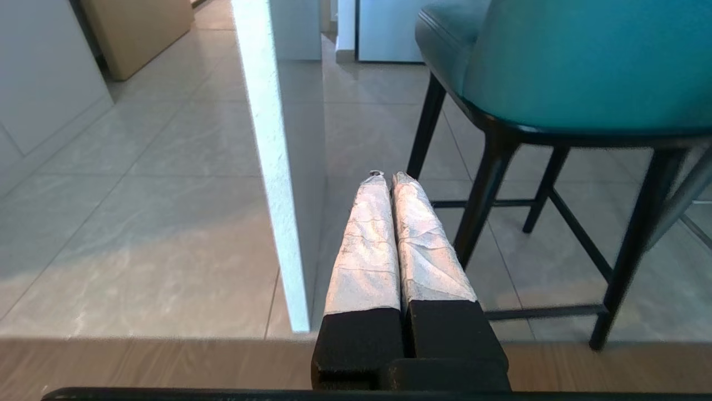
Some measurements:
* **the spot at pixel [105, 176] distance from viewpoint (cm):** 124.8
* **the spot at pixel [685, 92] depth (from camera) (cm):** 38.2
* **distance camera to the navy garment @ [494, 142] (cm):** not in frame
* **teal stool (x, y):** [557, 60]
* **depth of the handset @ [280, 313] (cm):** not in view
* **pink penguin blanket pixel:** no pink penguin blanket visible
